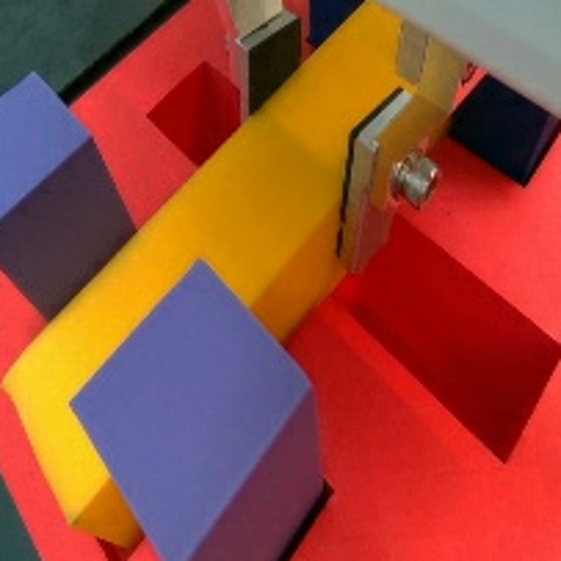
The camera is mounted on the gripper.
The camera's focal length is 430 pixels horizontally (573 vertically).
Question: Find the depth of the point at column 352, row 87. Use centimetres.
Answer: Close to 13.4 centimetres.

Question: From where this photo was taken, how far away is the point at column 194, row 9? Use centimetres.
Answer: 21.1 centimetres.

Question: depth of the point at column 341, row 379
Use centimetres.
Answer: I'd say 12.7 centimetres.

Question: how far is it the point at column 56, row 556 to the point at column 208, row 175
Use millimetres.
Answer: Straight line: 88 millimetres.

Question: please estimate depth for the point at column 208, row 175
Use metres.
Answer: 0.126 metres or so.

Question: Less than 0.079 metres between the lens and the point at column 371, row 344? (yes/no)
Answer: No

